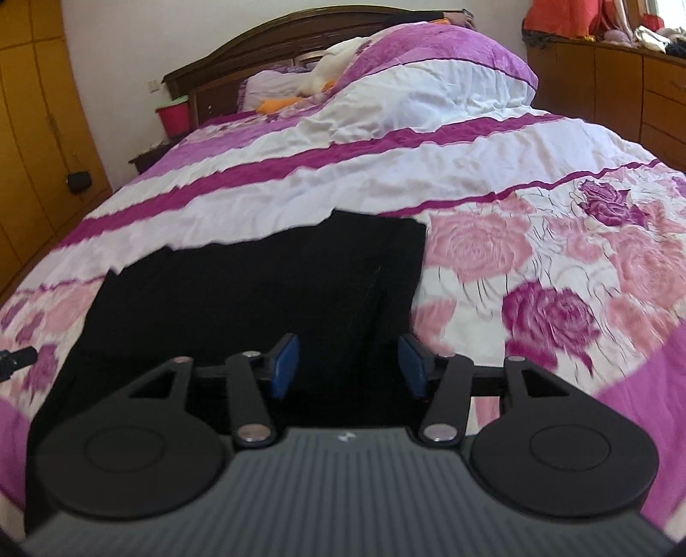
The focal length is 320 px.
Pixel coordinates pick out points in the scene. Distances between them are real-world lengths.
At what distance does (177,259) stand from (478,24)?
2364 mm

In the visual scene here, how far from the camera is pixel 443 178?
0.41 metres

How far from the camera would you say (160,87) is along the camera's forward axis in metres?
1.80

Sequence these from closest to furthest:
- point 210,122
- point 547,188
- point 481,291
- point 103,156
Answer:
1. point 481,291
2. point 547,188
3. point 210,122
4. point 103,156

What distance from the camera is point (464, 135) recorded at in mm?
566

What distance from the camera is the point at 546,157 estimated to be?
0.42 m

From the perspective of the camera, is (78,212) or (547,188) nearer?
(547,188)

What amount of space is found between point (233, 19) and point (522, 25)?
204.6 cm

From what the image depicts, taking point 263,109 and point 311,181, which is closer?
point 311,181

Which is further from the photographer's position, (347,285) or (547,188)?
(547,188)

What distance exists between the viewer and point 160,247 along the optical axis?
42.7 cm

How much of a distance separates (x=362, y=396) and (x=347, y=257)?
142mm

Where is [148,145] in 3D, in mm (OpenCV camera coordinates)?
(-1577, -950, 2040)

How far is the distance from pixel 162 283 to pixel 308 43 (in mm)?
2000

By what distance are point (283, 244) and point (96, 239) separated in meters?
0.58

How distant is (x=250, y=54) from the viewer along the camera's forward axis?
1.71 metres

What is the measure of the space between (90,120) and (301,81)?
193.1 cm

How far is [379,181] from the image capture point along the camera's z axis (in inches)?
17.06

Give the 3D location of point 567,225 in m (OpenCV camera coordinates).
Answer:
(0.248, -0.045, 0.297)

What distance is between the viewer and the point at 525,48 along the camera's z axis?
1675 mm

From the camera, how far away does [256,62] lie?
68.80 inches

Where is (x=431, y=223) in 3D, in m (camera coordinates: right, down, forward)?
(0.092, -0.046, 0.345)

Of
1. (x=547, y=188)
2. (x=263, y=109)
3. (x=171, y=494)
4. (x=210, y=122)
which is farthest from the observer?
(x=210, y=122)
